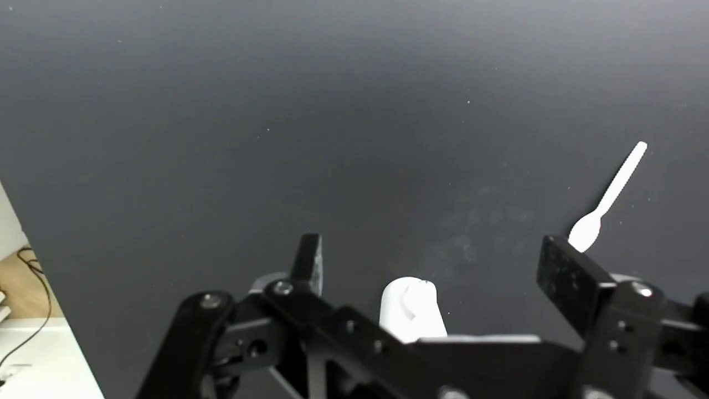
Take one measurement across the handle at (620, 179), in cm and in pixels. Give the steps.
Actual span ≈ 9.3 cm
Edges: (598, 214), (644, 142)
Span in pixels = √((644 - 598)² + (214 - 142)²) = 85 px
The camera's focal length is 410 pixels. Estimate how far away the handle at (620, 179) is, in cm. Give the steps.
Distance from the camera = focal length · actual span / span in pixels = 410 · 9.3 / 85 = 44.9 cm
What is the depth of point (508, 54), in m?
0.421
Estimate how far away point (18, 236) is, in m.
1.474
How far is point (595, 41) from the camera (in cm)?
41.1
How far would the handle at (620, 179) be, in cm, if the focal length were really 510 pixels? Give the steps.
Distance from the camera = focal length · actual span / span in pixels = 510 · 9.3 / 85 = 55.8 cm
